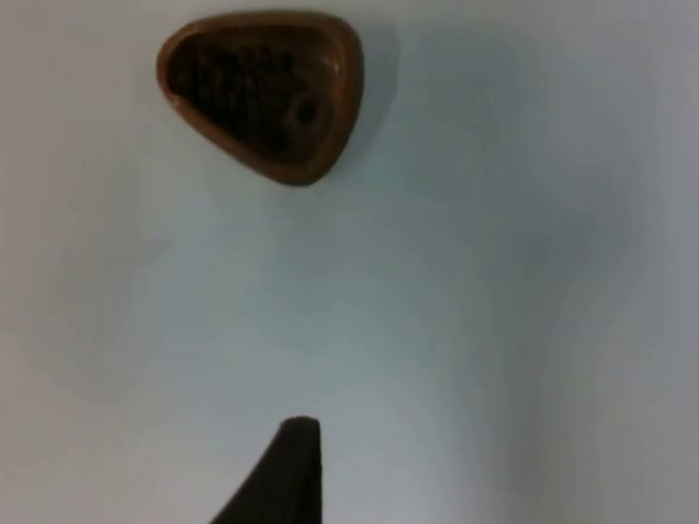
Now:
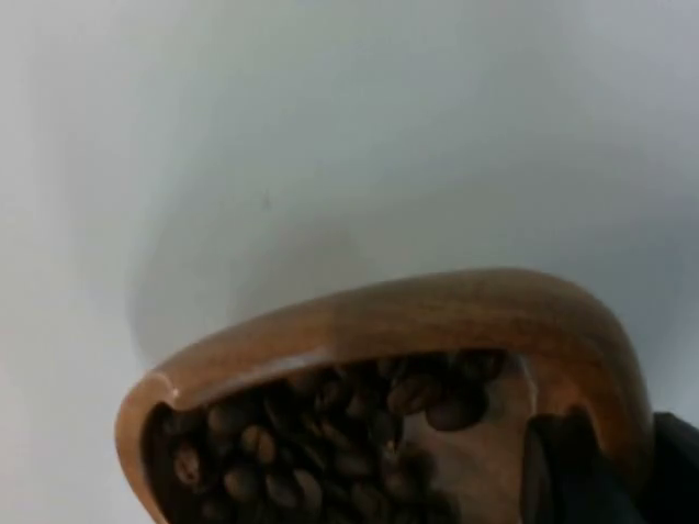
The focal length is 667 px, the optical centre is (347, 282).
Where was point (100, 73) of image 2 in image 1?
out of view
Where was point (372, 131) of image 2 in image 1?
out of view
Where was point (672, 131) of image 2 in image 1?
out of view
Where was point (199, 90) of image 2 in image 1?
out of view
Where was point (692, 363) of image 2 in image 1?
[445, 116]
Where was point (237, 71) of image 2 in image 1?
out of view
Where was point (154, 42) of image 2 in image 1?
out of view
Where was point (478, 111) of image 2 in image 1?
out of view
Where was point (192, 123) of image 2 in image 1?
out of view
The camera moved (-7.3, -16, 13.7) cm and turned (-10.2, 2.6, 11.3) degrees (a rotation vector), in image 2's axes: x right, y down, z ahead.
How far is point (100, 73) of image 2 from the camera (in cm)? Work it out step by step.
Same point in image 1: out of view, so can't triangulate
Estimated depth ≈ 15.0 cm
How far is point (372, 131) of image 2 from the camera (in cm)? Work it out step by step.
Same point in image 1: out of view, so can't triangulate
Estimated depth ≈ 15.2 cm
